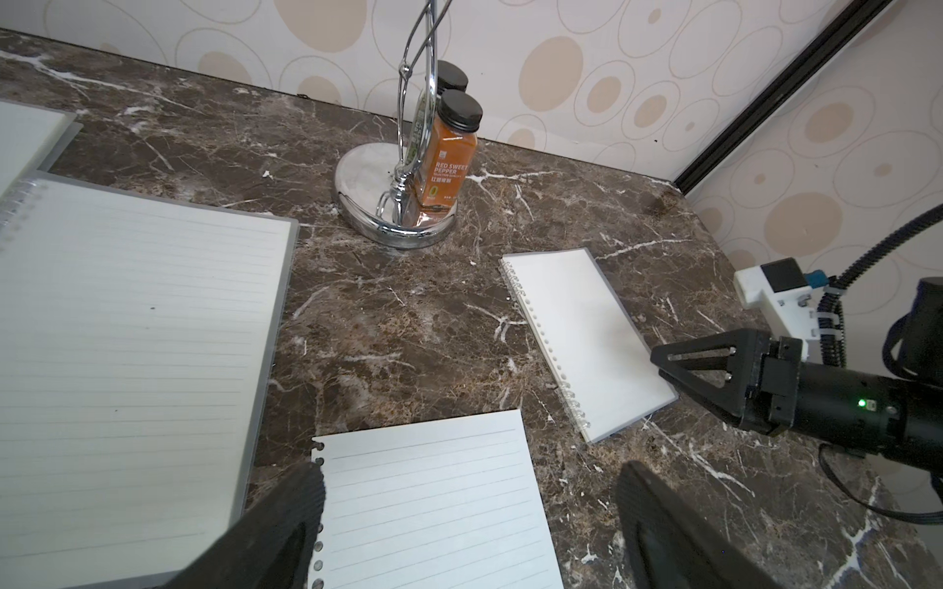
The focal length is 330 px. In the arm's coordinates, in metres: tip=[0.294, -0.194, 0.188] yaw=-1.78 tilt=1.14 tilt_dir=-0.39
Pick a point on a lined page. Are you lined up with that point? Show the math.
Lined page: pixel (139, 285)
Where the gripper would land, going straight down: (374, 525)
Offset right in the picture ≈ -0.198 m
Offset up in the picture ≈ 0.137 m
Picture right, in the arm's axes = (cos(yaw), sin(yaw)) = (cos(-1.78), sin(-1.78)) = (-0.208, -0.978)
Picture up, in the arm's axes = (-sin(yaw), cos(yaw)) = (0.978, -0.208)
Move = offset right × picture right + offset up × picture up = -0.198 × (-0.208, -0.978) + 0.137 × (0.978, -0.208) = (0.175, 0.165) m
New position = tip + move = (0.294, -0.194) + (0.175, 0.165) = (0.469, -0.029) m
Length of the move = √(0.175² + 0.165²) = 0.241 m
Lined up (within 0.02 m)? 0.241 ≥ 0.02, so no
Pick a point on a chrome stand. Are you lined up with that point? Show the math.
Chrome stand: pixel (374, 173)
Where the gripper would land, going straight down: (374, 525)
Offset right in the picture ≈ -0.056 m
Offset up in the picture ≈ 0.310 m
Picture right, in the arm's axes = (cos(yaw), sin(yaw)) = (cos(-1.78), sin(-1.78)) = (-0.208, -0.978)
Picture up, in the arm's axes = (-sin(yaw), cos(yaw)) = (0.978, -0.208)
Move = offset right × picture right + offset up × picture up = -0.056 × (-0.208, -0.978) + 0.310 × (0.978, -0.208) = (0.315, -0.010) m
New position = tip + move = (0.294, -0.194) + (0.315, -0.010) = (0.609, -0.204) m
Length of the move = √(0.315² + (-0.010)²) = 0.315 m
Lined up (within 0.02 m)? 0.315 ≥ 0.02, so no
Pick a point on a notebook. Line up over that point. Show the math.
Notebook: pixel (610, 385)
Where the gripper would land, going straight down: (374, 525)
Offset right in the picture ≈ 0.227 m
Offset up in the picture ≈ 0.121 m
Picture right, in the arm's axes = (cos(yaw), sin(yaw)) = (cos(-1.78), sin(-1.78)) = (-0.208, -0.978)
Picture up, in the arm's axes = (-sin(yaw), cos(yaw)) = (0.978, -0.208)
Move = offset right × picture right + offset up × picture up = 0.227 × (-0.208, -0.978) + 0.121 × (0.978, -0.208) = (0.071, -0.247) m
New position = tip + move = (0.294, -0.194) + (0.071, -0.247) = (0.365, -0.441) m
Length of the move = √(0.071² + (-0.247)²) = 0.257 m
Lined up already (within 0.02 m)? 0.257 ≥ 0.02, so no
